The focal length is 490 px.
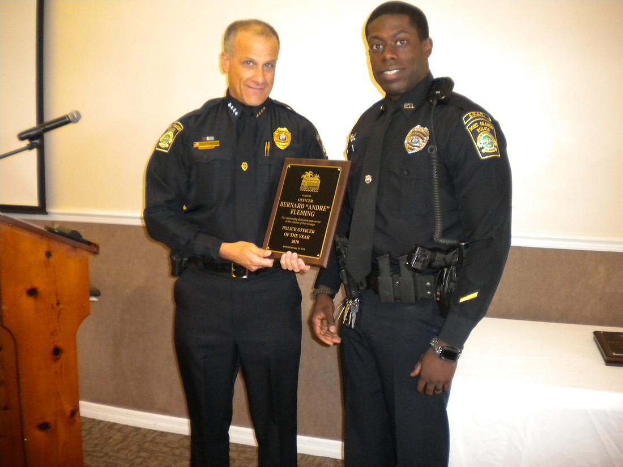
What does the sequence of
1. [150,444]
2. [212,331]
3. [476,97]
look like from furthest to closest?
[150,444], [476,97], [212,331]

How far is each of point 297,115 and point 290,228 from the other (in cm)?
54

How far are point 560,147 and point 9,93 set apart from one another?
9.28 feet

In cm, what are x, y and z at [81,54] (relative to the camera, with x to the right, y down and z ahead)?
(-124, -96, 265)

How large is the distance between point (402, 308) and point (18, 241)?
1259mm

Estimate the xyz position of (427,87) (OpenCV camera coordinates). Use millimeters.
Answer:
(371, -466, 1570)

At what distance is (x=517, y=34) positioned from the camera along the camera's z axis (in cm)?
210

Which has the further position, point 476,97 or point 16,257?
point 476,97

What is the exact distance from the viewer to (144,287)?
271 cm

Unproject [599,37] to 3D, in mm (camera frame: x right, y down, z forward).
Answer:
(1183, -805, 2023)

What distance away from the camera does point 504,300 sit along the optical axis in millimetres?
2236

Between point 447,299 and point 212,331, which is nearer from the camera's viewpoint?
point 447,299

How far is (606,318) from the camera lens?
2.15 m

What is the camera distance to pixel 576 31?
80.3 inches

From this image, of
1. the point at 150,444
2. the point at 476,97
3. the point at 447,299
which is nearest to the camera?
the point at 447,299

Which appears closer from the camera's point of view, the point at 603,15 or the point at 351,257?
the point at 351,257

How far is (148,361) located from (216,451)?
1.04 metres

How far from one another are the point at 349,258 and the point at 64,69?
82.1 inches

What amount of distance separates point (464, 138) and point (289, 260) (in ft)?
2.18

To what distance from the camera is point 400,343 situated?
1484 millimetres

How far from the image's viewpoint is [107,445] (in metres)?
2.62

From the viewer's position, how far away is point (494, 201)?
54.1 inches

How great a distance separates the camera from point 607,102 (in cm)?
204
